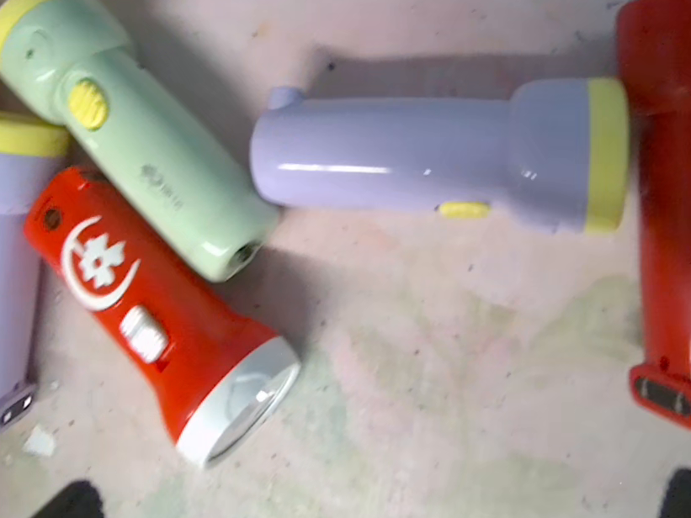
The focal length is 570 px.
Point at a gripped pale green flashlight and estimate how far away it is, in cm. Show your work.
Position in the image: (59, 46)
Endpoints: (95, 163), (167, 91)
Apparent size = sqrt((167 - 95)**2 + (163 - 91)**2) = 102 px
True size ~ 3.5 cm
Depth = focal length * true size / apparent size = 570 * 3.5 / 102 = 19.6 cm
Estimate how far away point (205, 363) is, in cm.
19.0
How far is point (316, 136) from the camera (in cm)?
19.4
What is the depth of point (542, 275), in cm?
20.8
